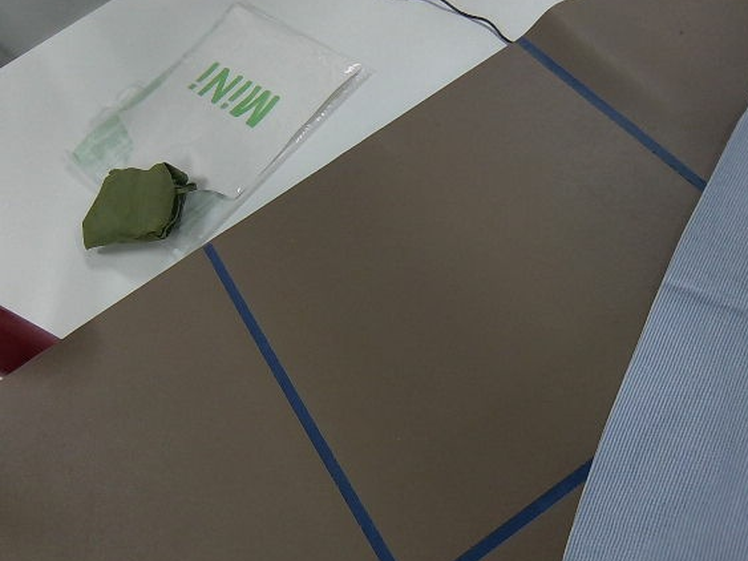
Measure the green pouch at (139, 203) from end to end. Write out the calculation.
Physical size ≈ 12.8 cm
Edge pixels: (89, 211), (185, 197)
Size in the image = √((185 - 89)² + (211 - 197)²) = 97 px
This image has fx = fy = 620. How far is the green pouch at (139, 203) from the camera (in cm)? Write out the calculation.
Depth = focal length · physical size / size in the image = 620 · 12.8 / 97 = 81.8 cm
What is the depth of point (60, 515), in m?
0.532
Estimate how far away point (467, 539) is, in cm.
45.7
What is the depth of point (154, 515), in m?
0.515
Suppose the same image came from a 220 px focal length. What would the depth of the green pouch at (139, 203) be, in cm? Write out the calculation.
Depth = focal length · physical size / size in the image = 220 · 12.8 / 97 = 29.0 cm
